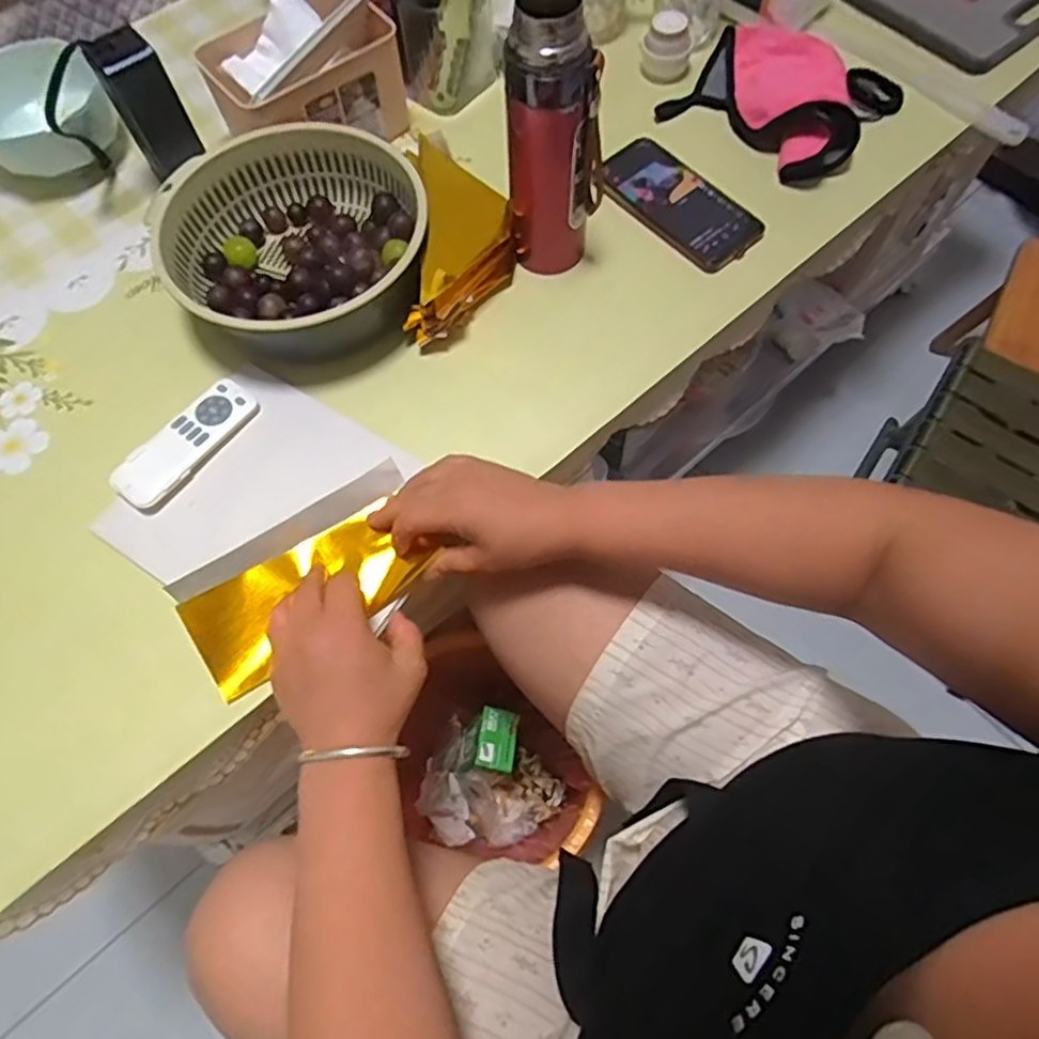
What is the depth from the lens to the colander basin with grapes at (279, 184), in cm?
60.8
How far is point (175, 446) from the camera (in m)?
0.555
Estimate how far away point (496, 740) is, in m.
0.728
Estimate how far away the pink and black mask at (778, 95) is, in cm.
68.2
